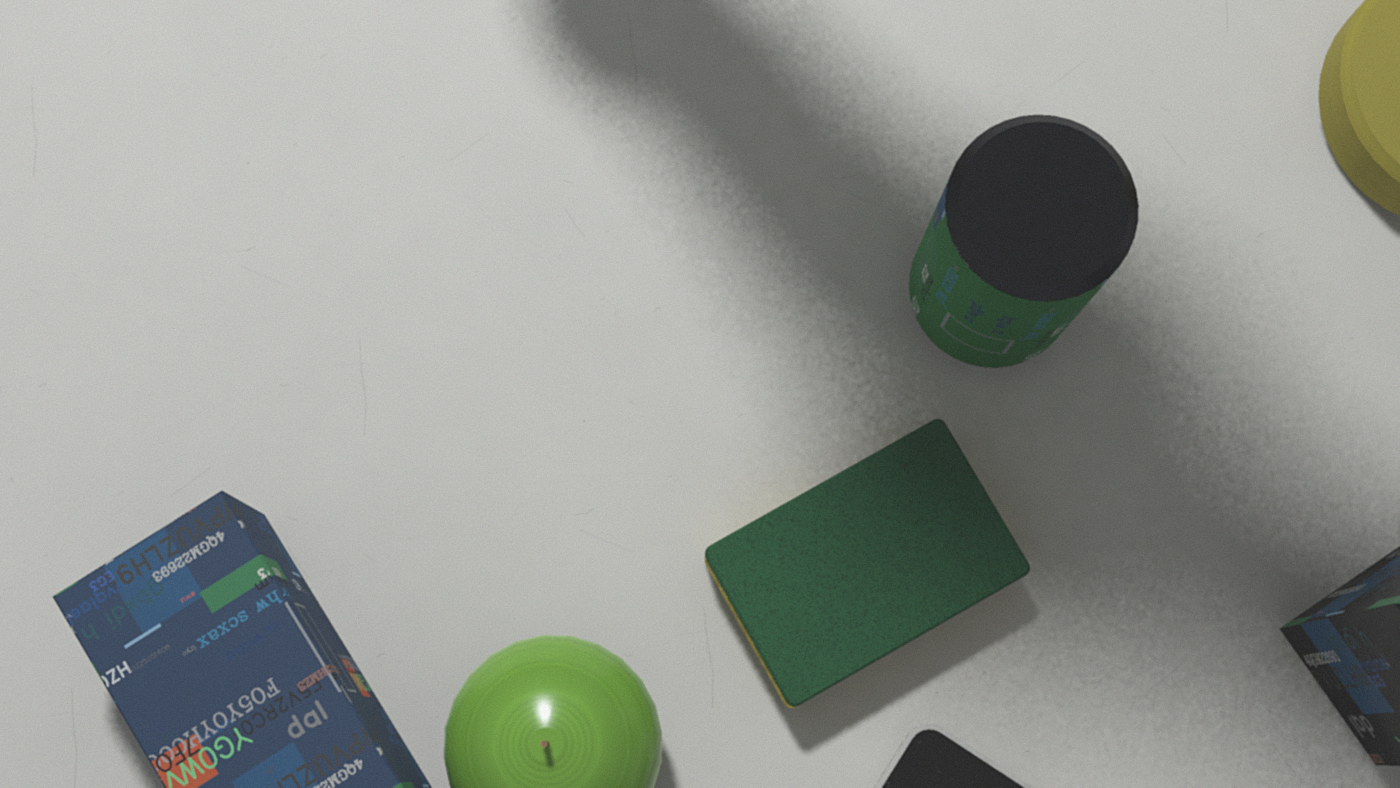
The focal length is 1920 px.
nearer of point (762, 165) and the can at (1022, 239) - the can at (1022, 239)
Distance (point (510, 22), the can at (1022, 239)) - 25.6cm
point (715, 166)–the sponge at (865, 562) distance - 17.5cm
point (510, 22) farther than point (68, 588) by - 11.5cm
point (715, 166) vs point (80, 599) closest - point (80, 599)
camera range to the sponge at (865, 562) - 72.3cm
